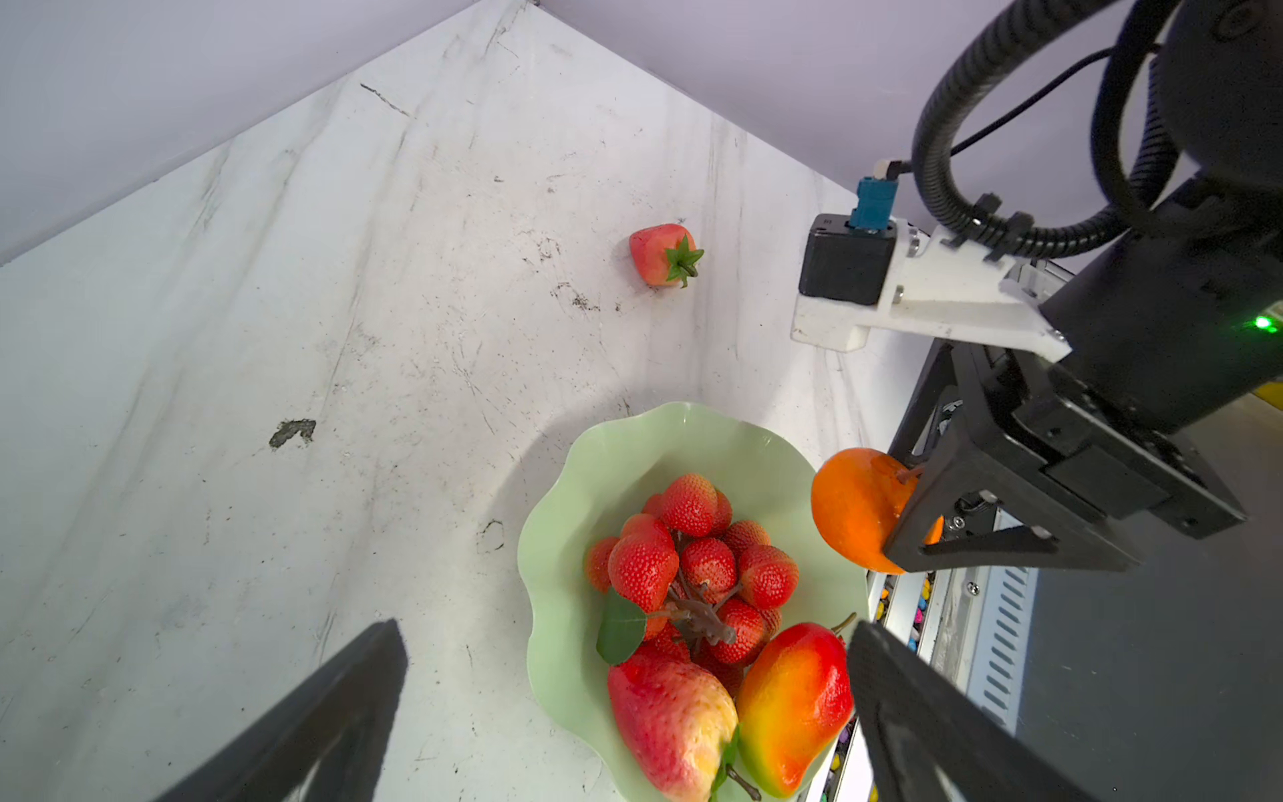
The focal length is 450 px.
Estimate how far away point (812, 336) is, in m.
0.191
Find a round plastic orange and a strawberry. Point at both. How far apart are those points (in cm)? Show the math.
Round plastic orange: at (862, 494), depth ≈ 21.8 cm
Strawberry: at (661, 246), depth ≈ 41.9 cm
Offset in the image plane ≈ 19.3 cm
Depth offset = 41.9 − 21.8 = 20.1 cm
Distance = √(offset in the image plane² + depth offset²) = √(19.3² + 20.1²) = 27.9 cm
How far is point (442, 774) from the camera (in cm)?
27.5
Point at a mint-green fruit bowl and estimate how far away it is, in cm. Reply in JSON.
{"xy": [630, 455], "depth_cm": 33.1}
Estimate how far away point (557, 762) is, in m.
0.286
